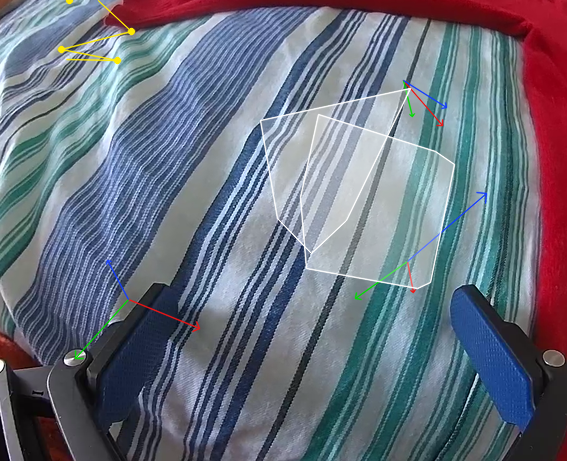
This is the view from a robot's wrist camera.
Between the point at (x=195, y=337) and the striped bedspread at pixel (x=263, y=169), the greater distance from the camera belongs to the striped bedspread at pixel (x=263, y=169).
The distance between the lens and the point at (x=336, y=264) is 0.117 m.
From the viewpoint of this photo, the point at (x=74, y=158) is 0.141 m away.
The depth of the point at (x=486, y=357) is 0.077 m.
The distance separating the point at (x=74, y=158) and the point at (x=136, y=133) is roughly 0.037 m.
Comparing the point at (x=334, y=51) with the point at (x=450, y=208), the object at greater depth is the point at (x=334, y=51).
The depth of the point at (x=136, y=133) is 0.144 m.
